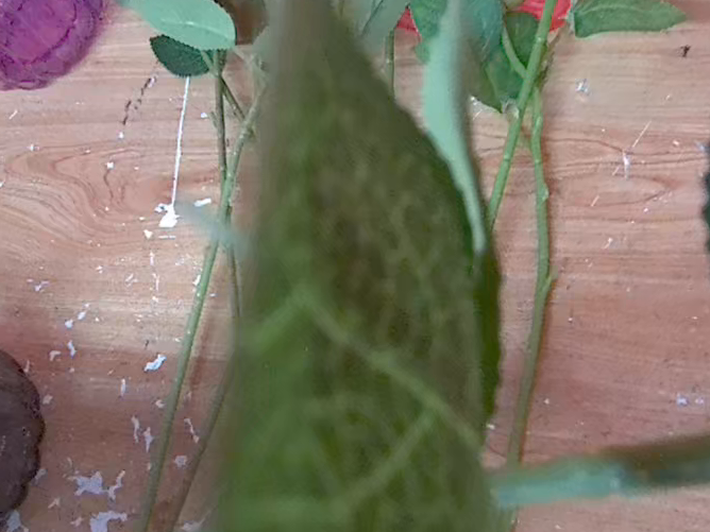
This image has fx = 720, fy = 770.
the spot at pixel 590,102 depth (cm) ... 33.4
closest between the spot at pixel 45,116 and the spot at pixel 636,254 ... spot at pixel 636,254
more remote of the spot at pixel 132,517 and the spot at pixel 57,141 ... spot at pixel 57,141
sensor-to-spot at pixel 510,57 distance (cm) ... 33.6
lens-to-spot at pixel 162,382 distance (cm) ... 35.5
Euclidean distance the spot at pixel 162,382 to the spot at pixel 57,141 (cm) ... 17.2
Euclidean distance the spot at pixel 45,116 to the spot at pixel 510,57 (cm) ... 28.9
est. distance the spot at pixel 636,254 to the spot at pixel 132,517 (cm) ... 25.4
